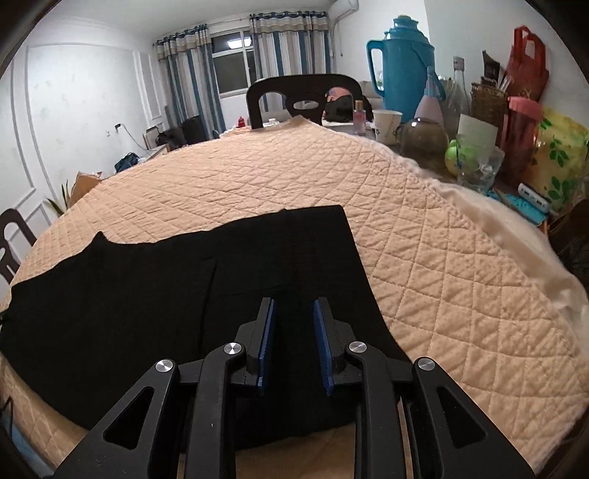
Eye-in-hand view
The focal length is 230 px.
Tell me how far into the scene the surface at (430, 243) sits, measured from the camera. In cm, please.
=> About 18.9 centimeters
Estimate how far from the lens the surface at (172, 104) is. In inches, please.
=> About 121.7 inches
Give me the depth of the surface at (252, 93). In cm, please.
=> About 58.8 centimeters
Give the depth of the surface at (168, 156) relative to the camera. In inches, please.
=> About 22.3 inches
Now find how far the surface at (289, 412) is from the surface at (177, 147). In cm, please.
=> About 382.0 centimeters
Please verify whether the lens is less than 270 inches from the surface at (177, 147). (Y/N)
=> Y
